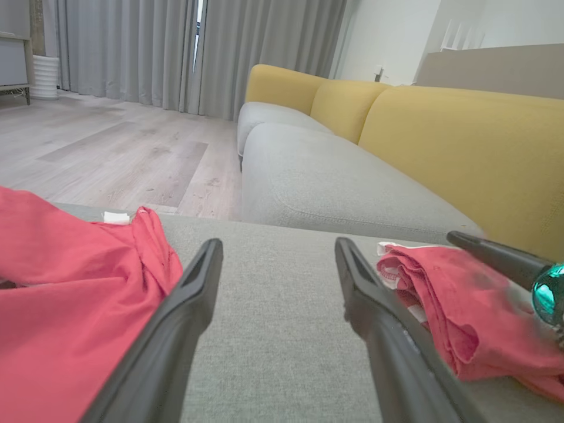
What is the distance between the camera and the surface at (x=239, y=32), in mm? 3178mm
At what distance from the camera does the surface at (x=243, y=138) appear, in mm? 1763mm
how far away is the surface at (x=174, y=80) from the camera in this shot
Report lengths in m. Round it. 3.25m
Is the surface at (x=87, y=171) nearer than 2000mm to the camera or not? yes
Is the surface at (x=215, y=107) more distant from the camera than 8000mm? no
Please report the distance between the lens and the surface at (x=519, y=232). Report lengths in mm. 683mm
